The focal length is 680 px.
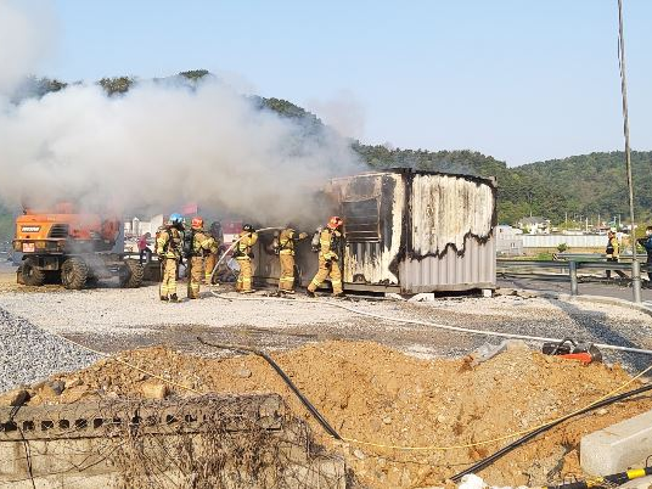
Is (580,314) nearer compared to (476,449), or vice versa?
(476,449)

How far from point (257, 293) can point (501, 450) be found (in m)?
10.9

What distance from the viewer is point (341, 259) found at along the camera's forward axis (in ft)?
51.1

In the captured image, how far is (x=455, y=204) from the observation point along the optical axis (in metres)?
15.3

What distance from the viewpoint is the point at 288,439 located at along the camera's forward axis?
4.75m

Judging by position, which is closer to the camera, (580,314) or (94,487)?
(94,487)

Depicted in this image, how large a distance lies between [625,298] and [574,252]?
1311 inches

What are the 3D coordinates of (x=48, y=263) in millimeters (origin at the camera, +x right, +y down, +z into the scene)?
(-7310, 495, 17627)

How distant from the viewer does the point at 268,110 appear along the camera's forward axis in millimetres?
15108

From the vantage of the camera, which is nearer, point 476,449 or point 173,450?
point 173,450

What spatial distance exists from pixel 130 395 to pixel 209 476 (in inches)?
57.9

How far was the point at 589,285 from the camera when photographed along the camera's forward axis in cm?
2046

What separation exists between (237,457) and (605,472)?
8.32ft

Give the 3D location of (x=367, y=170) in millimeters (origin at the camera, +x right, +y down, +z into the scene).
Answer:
(943, -1659, 15258)

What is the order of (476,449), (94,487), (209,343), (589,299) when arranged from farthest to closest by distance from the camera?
(589,299), (209,343), (476,449), (94,487)

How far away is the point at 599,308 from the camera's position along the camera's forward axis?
1368cm

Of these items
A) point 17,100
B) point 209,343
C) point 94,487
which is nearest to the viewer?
point 94,487

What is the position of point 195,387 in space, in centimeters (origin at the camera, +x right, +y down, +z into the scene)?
(-124, 135, 638)

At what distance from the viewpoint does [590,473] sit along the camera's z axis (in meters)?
4.78

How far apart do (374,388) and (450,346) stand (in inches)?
112

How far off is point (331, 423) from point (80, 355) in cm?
359

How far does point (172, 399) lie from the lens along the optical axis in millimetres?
5256

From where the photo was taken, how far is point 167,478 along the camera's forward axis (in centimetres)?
461
